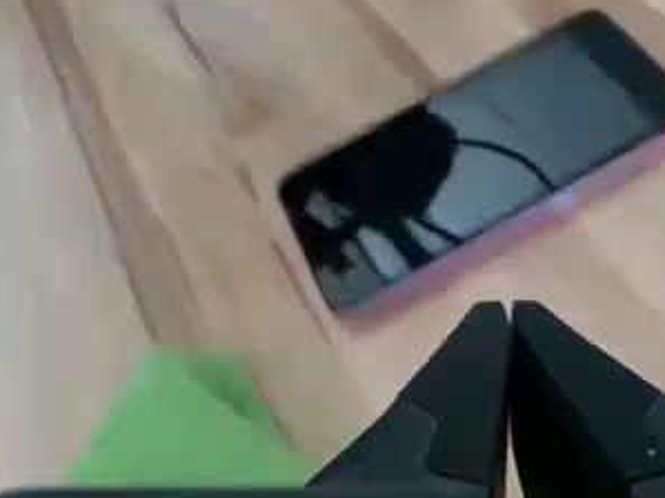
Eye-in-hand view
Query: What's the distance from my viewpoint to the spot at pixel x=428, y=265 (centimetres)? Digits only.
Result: 25.3
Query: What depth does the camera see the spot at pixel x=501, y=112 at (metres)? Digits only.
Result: 0.275
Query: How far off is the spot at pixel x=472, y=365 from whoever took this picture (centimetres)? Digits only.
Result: 7.9
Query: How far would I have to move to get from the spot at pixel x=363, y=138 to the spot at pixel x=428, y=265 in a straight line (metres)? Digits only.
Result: 0.067
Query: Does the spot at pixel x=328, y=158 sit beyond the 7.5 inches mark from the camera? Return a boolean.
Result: True
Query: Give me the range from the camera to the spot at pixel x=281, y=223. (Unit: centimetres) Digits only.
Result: 29.3
